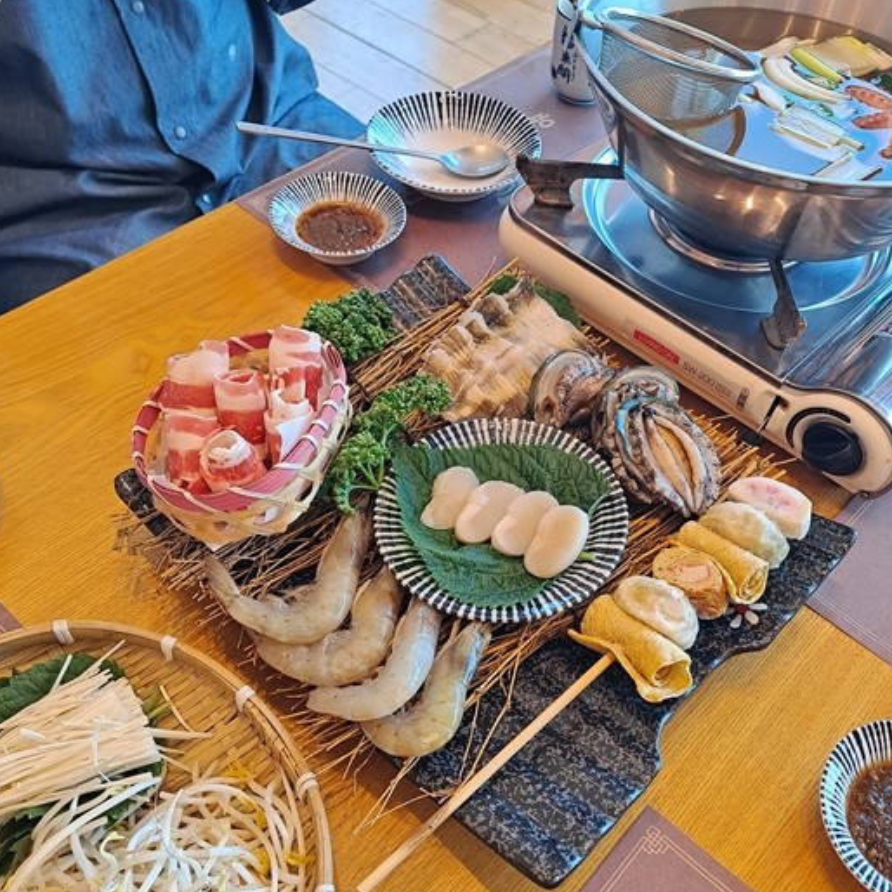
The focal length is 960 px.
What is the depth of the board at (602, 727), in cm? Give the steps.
Edges: (115, 476), (581, 863)
Actual size across the line of sight ≈ 38.4 cm
Apparent size = √((581 − 115)² + (863 − 476)²) = 606 px
Depth = focal length × actual size ÷ apparent size = 960 × 38.4 ÷ 606 = 60.8 cm
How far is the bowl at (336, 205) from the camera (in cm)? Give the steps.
Edges: (267, 218), (407, 218)
Actual size across the line of sight ≈ 11.2 cm
Apparent size = 407 − 267 = 140 px
Depth = focal length × actual size ÷ apparent size = 960 × 11.2 ÷ 140 = 76.8 cm
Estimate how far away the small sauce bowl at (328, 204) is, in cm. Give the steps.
Edges: (267, 218), (407, 218)
Actual size across the line of sight ≈ 11.2 cm
Apparent size = 407 − 267 = 140 px
Depth = focal length × actual size ÷ apparent size = 960 × 11.2 ÷ 140 = 76.8 cm
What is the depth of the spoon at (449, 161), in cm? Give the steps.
Edges: (239, 132), (509, 156)
Actual size across the line of sight ≈ 22.8 cm
Apparent size = √((509 − 239)² + (156 − 132)²) = 271 px
Depth = focal length × actual size ÷ apparent size = 960 × 22.8 ÷ 271 = 80.8 cm
